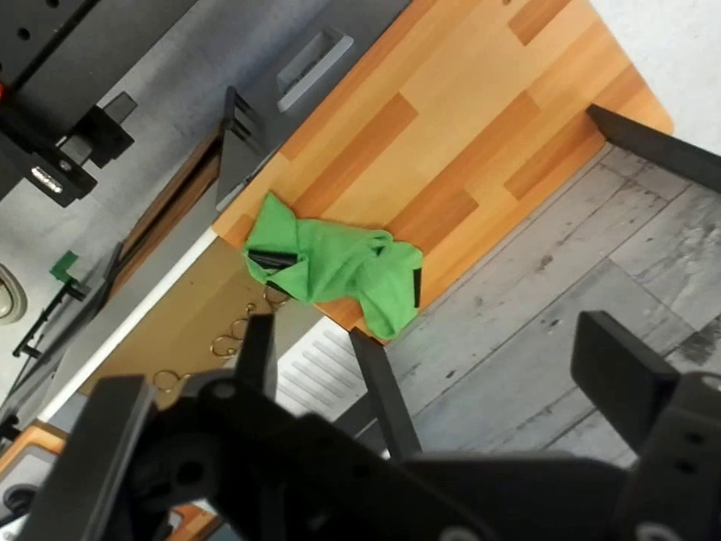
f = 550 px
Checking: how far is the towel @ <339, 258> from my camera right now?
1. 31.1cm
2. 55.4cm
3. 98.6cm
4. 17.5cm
2
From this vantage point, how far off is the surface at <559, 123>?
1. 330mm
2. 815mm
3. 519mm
3
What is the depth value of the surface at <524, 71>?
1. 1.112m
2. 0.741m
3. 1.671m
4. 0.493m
4
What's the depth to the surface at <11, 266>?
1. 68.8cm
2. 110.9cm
2
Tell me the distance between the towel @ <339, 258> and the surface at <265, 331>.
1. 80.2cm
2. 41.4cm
2
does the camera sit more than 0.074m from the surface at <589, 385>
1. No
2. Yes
2
